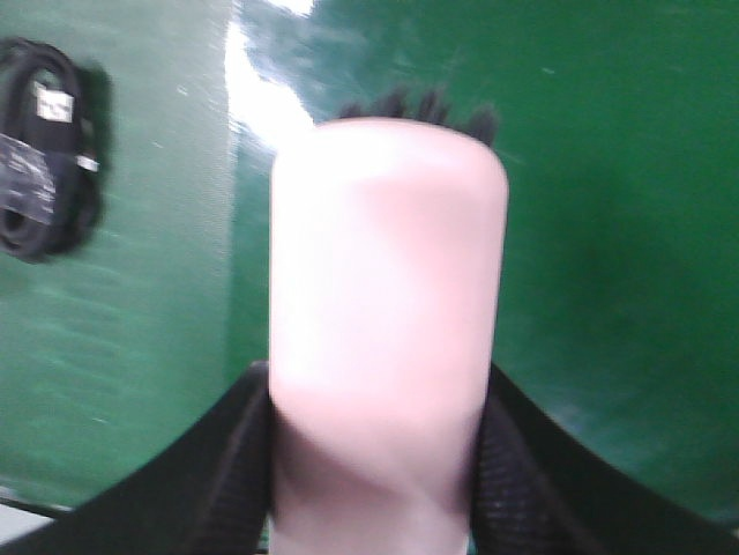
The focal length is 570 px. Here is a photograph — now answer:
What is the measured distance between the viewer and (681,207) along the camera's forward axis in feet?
0.79

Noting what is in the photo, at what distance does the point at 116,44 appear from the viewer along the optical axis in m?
0.28

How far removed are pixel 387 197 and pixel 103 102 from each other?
249 millimetres

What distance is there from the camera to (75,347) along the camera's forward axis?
309 millimetres

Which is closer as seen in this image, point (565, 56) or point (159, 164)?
point (565, 56)

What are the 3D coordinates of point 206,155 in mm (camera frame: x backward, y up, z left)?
(-279, 51, 79)

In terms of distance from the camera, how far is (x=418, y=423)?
9.4cm

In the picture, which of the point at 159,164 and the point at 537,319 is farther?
the point at 159,164

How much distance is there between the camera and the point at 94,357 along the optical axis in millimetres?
307

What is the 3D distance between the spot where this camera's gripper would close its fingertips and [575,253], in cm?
16.4

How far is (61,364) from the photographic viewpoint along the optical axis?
0.31m

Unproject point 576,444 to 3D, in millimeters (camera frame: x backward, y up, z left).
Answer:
(-83, -27, -30)

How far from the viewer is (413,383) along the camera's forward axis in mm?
94

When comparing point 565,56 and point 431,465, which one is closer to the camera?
point 431,465

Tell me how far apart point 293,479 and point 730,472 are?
0.849 ft

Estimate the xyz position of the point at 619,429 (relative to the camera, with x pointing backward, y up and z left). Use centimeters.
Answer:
(-26.2, -7.7, -11.4)

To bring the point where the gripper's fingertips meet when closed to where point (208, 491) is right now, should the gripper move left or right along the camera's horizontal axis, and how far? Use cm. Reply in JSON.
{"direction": "left", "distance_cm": 2.0}

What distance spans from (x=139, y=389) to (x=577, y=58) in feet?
0.87

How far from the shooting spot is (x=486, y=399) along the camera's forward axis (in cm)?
10.5

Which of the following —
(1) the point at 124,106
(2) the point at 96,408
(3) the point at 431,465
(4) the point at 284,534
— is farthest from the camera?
(2) the point at 96,408

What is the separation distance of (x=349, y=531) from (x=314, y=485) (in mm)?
34

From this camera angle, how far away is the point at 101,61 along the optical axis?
284 mm

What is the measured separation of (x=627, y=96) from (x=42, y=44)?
262 millimetres

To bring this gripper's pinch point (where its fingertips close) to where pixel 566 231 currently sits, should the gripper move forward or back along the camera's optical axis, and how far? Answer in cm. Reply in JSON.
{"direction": "forward", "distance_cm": 13.1}

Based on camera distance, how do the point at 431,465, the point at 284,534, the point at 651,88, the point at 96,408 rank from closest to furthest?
the point at 431,465 → the point at 284,534 → the point at 651,88 → the point at 96,408

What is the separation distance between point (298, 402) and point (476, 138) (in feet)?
0.55

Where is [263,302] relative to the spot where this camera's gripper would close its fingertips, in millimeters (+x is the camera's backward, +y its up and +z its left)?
(-163, 9, 52)
